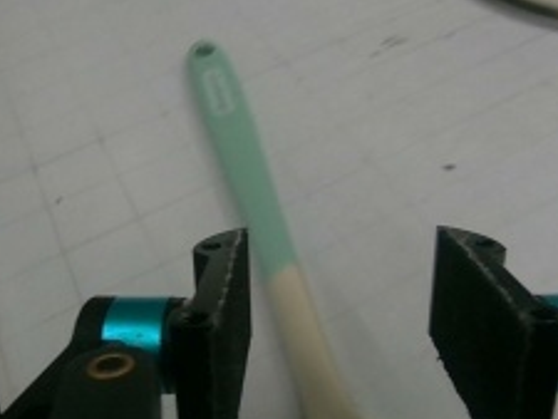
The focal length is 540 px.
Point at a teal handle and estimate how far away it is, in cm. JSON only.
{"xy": [212, 78], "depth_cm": 19.6}
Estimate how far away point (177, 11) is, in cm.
22.3
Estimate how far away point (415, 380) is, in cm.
12.9
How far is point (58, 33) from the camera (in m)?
0.220
